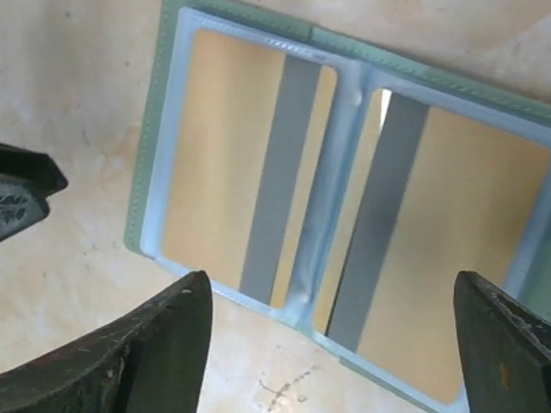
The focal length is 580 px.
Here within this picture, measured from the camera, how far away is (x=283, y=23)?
0.188 metres

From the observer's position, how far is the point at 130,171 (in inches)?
9.50

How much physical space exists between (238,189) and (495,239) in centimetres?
9.0

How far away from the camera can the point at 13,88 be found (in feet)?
0.878

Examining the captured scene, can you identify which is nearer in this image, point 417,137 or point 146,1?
point 417,137

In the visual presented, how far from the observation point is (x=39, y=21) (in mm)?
250

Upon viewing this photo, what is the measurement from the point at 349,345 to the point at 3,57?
0.198 m

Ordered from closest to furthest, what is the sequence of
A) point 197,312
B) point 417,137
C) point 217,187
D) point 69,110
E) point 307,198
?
point 197,312 → point 417,137 → point 307,198 → point 217,187 → point 69,110

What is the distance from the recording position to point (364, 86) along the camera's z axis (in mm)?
170

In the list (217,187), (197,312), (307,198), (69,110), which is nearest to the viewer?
(197,312)

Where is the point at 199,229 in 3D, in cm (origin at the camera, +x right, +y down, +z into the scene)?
(-2.7, 0.8, 21.8)

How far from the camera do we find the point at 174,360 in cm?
11.6

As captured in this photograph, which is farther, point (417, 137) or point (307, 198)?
point (307, 198)

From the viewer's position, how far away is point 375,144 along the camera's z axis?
168mm

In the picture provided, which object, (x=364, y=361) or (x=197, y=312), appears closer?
(x=197, y=312)

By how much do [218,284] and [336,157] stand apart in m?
0.071

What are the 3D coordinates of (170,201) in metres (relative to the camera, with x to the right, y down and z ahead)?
(-0.039, -0.002, 0.224)

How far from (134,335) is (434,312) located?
10.2cm

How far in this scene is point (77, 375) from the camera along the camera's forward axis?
0.276 ft

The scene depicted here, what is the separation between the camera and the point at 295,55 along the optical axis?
0.179 meters

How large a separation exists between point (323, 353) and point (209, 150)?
3.33 inches

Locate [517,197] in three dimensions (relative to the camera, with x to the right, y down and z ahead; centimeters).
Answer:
(6.7, -0.3, 15.2)

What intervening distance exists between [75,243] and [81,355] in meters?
0.186
